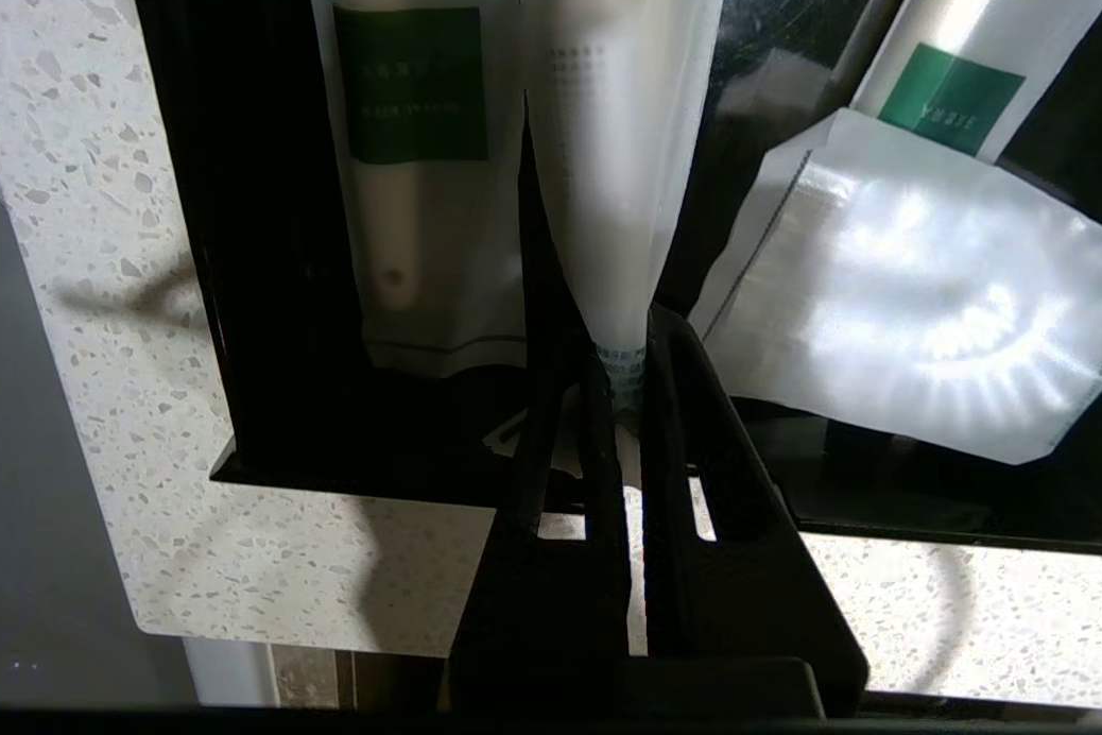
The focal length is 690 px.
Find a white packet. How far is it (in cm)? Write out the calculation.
Location: (924, 308)
Edge pixels: (734, 221), (1100, 390)
Apparent size = sqrt((1100 - 734)^2 + (390 - 221)^2) = 403 px
Actual size: about 8.0 cm
Depth = focal length * actual size / apparent size = 690 * 8.0 / 403 = 13.7 cm
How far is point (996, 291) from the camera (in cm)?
13.5
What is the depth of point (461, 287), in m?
0.157
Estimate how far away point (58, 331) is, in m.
0.186
